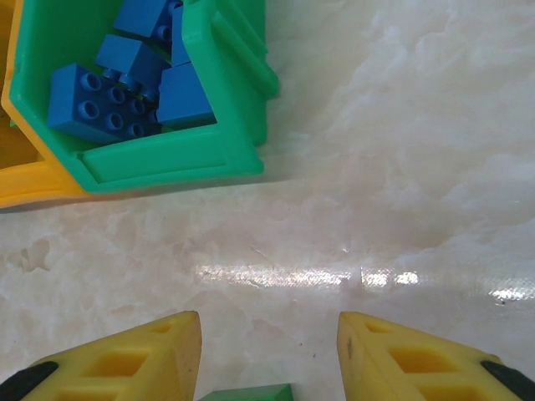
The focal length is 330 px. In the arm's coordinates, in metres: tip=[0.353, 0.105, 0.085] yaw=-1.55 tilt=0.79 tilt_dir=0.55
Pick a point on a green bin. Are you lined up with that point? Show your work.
Green bin: pixel (63, 32)
Going straight down, the gripper lands at: (339, 305)
Offset right in the image ≈ -0.132 m
Offset up in the image ≈ 0.151 m
Image right, in the arm's axes = (cos(yaw), sin(yaw)) = (cos(-1.55), sin(-1.55)) = (0.021, -1.000)
Image up, in the arm's axes = (-sin(yaw), cos(yaw)) = (1.000, 0.021)
Move = offset right · image right + offset up · image up = -0.132 · (0.021, -1.000) + 0.151 · (1.000, 0.021) = (0.148, 0.135) m
Target = tip + move = (0.353, 0.105) + (0.148, 0.135) = (0.501, 0.240) m
Length of the move = √(0.148² + 0.135²) = 0.200 m
Lined up (within 0.02 m)? 0.200 ≥ 0.02, so no
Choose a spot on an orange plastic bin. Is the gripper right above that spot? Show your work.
Orange plastic bin: pixel (32, 175)
Going straight down, the gripper lands at: (339, 305)
Offset right in the image ≈ -0.187 m
Offset up in the image ≈ 0.080 m
Image right, in the arm's axes = (cos(yaw), sin(yaw)) = (cos(-1.55), sin(-1.55)) = (0.021, -1.000)
Image up, in the arm's axes = (-sin(yaw), cos(yaw)) = (1.000, 0.021)
Move = offset right · image right + offset up · image up = -0.187 · (0.021, -1.000) + 0.080 · (1.000, 0.021) = (0.076, 0.189) m
Target = tip + move = (0.353, 0.105) + (0.076, 0.189) = (0.429, 0.294) m
Length of the move = √(0.076² + 0.189²) = 0.204 m
Lined up (within 0.02 m)? 0.204 ≥ 0.02, so no
